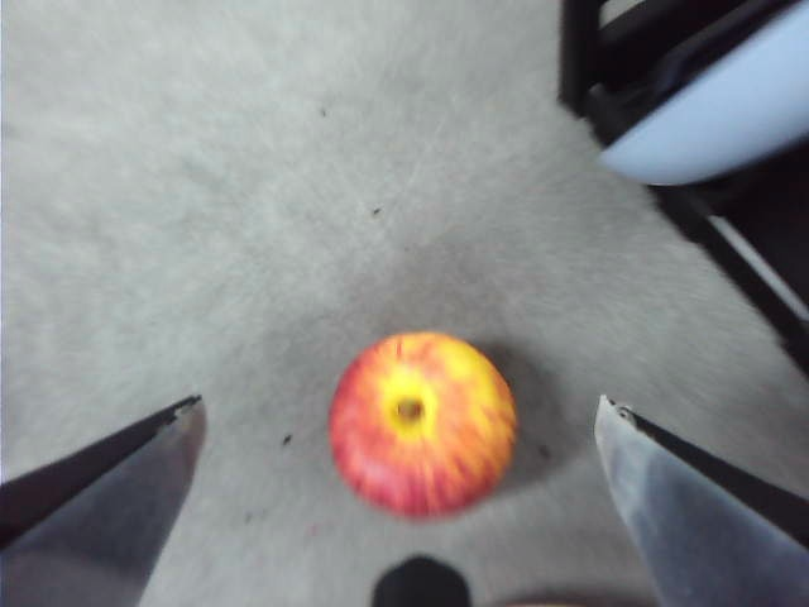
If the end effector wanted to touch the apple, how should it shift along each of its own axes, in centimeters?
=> Right: 0 cm / down: 4 cm / forward: 6 cm.
